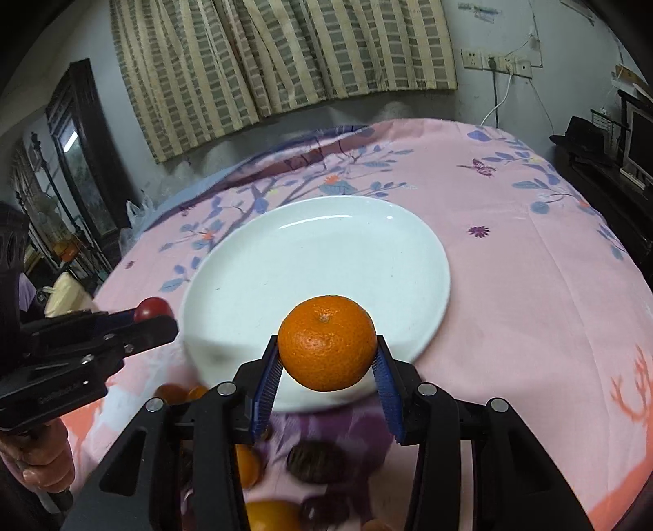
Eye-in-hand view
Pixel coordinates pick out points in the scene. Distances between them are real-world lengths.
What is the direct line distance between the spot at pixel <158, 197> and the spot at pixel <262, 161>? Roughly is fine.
36 inches
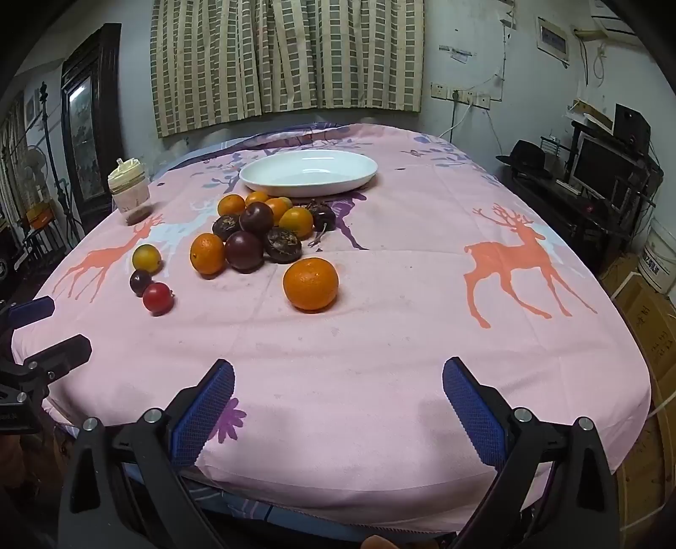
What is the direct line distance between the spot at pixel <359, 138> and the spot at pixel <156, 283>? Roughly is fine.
30 inches
